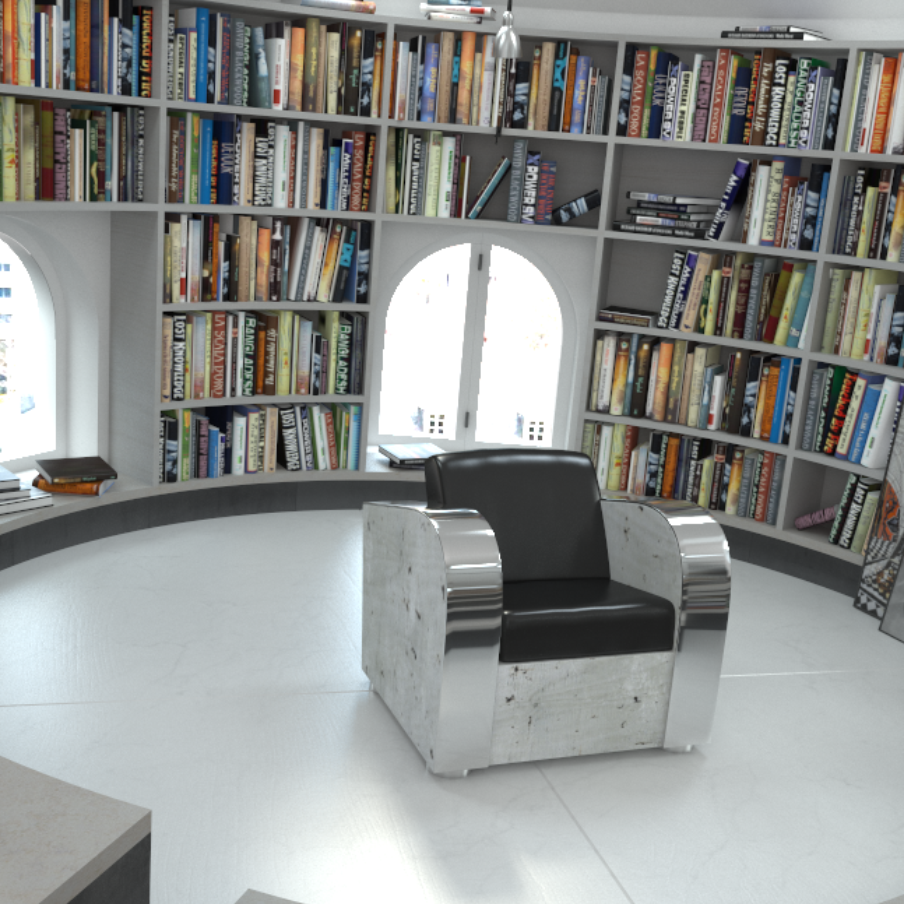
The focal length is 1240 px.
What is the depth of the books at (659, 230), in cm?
522.5
